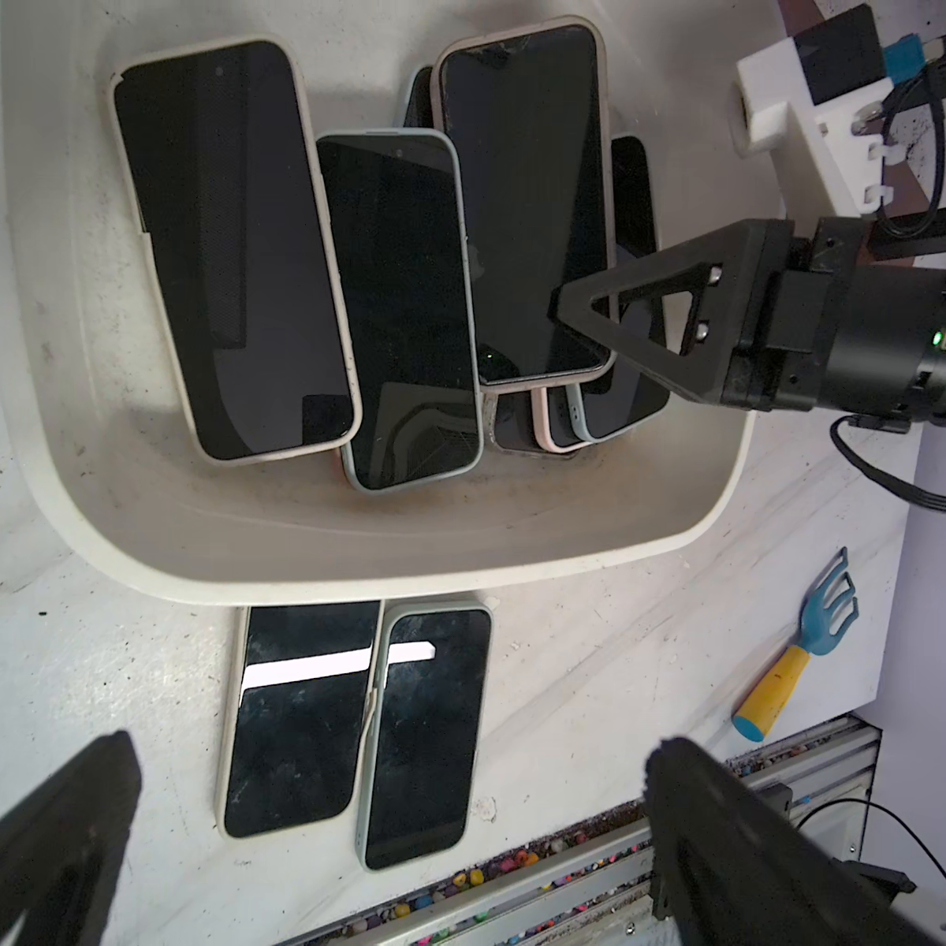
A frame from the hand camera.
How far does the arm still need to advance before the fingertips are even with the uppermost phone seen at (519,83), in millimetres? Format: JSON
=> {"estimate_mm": 229}
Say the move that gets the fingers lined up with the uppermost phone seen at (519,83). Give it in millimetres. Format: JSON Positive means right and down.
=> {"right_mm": 55, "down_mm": -125}
